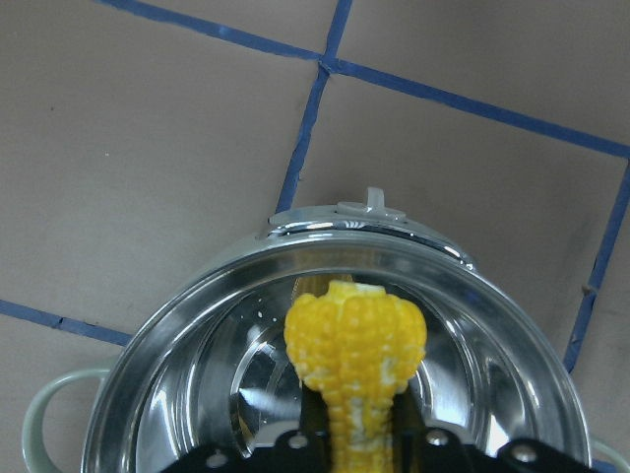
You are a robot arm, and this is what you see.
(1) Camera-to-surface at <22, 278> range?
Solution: 339 mm.
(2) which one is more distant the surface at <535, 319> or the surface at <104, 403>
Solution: The surface at <535, 319>.
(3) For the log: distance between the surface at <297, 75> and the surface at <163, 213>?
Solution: 141 mm.
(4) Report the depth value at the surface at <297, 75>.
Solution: 331 mm.
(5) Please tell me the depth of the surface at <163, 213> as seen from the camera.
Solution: 337 mm.
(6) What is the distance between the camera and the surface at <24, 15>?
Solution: 326 mm.
